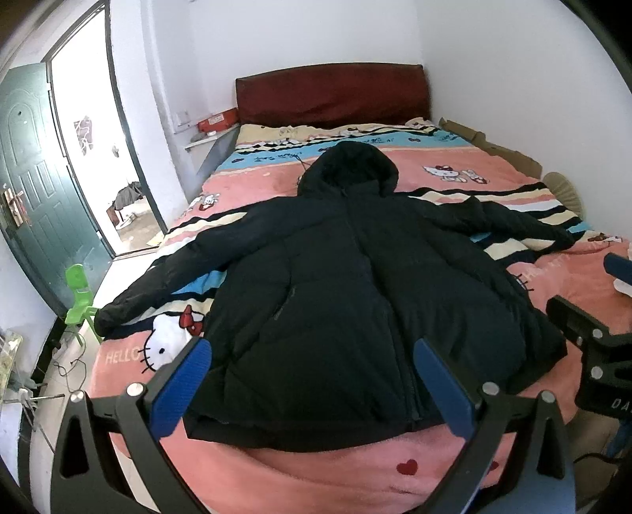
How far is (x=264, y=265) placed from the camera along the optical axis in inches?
17.50

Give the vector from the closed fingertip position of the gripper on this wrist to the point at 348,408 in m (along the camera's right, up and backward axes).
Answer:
(0.035, -0.104, -0.076)

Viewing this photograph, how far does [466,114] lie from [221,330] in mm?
1736

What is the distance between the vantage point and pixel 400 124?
156.0 cm

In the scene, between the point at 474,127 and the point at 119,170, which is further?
the point at 119,170

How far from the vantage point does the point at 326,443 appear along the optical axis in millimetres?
204

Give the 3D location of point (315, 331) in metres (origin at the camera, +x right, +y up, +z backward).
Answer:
(0.003, -0.076, -0.278)

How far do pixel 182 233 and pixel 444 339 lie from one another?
73.2 centimetres

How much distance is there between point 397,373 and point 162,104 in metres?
1.634

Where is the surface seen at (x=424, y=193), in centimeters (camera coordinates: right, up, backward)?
(36.2, 23.9, -70.9)

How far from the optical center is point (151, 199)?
131.3 cm

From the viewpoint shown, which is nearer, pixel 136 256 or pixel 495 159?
pixel 495 159

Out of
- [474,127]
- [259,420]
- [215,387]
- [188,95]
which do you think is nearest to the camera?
[259,420]

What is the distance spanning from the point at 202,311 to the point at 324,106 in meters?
1.675

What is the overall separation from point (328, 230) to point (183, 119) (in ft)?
4.577

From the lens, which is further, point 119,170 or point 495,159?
point 119,170

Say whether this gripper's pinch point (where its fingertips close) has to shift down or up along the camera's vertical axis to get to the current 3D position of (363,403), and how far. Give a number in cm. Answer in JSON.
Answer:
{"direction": "down", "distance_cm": 9.9}

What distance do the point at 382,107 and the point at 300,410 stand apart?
1929 mm

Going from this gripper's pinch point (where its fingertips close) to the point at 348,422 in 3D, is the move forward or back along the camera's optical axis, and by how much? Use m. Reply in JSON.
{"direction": "forward", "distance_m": 0.071}

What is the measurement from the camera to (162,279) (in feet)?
1.508

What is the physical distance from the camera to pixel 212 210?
0.766 meters

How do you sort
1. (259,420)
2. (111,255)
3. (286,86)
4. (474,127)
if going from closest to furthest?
(259,420)
(474,127)
(286,86)
(111,255)

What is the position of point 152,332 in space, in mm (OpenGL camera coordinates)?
(-301, -123, -370)

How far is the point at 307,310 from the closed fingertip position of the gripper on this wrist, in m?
0.184

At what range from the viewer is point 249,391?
0.227m

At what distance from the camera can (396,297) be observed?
316 mm

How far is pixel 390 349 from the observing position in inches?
9.73
